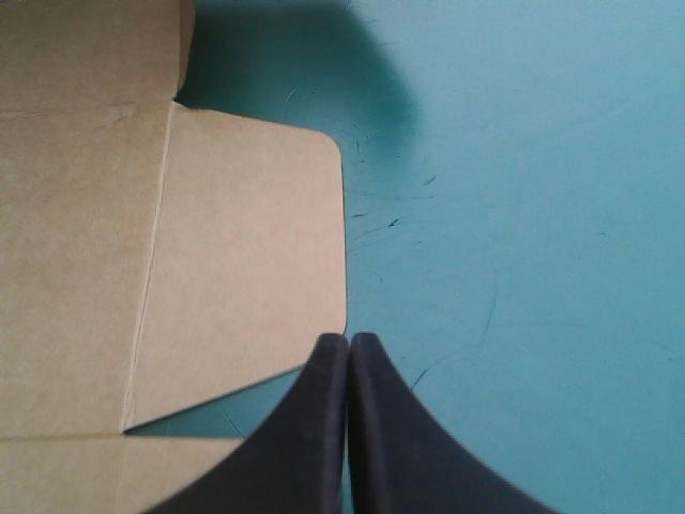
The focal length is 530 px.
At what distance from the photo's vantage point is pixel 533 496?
209 millimetres

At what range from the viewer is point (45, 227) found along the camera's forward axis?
0.28 meters

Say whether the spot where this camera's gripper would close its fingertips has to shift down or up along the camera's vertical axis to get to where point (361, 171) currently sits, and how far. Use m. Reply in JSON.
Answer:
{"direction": "up", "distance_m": 0.064}

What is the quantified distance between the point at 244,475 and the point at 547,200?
235 millimetres

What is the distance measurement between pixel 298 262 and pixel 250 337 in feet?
0.14

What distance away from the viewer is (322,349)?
10.7cm

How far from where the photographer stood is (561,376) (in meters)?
0.23

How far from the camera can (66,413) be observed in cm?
23.4

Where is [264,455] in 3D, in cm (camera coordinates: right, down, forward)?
(-1.0, 3.0, 7.2)

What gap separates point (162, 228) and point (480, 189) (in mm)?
165

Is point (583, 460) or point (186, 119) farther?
point (186, 119)

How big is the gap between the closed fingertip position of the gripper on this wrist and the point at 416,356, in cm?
12.0

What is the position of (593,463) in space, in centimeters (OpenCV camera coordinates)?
(10.0, 9.2, 21.2)

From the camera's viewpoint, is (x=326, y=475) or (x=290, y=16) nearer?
(x=326, y=475)

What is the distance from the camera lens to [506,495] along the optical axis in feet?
0.21

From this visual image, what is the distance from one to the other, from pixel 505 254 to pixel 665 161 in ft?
0.33

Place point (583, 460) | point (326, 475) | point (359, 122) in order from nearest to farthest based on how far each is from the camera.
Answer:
point (326, 475), point (583, 460), point (359, 122)

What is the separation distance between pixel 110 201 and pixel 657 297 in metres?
0.27

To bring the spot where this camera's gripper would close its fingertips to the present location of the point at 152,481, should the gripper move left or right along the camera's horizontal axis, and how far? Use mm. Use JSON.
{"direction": "left", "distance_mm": 79}

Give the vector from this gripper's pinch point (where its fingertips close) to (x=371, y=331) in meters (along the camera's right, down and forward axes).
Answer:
(0.013, 0.013, 0.120)

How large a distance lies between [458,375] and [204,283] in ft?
0.41

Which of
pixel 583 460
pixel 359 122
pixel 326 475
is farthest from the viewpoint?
pixel 359 122

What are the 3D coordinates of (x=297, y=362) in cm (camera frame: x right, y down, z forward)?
(-2.0, 5.9, 23.8)

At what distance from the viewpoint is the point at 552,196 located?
0.877 ft

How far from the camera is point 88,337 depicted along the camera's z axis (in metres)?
0.25

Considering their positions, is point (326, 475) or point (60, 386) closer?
point (326, 475)

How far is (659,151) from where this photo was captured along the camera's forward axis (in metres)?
0.28
